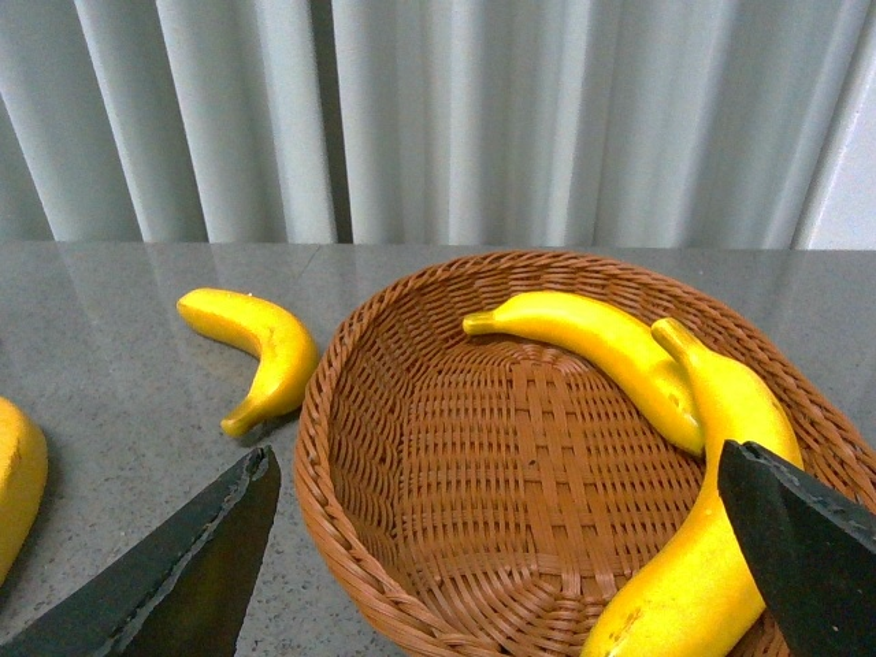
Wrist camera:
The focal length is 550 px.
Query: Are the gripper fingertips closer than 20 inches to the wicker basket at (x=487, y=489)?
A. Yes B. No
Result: A
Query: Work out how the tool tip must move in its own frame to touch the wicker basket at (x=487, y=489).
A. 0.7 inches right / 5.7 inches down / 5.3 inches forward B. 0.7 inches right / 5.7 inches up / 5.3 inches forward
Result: A
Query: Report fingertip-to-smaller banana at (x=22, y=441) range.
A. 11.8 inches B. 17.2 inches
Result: A
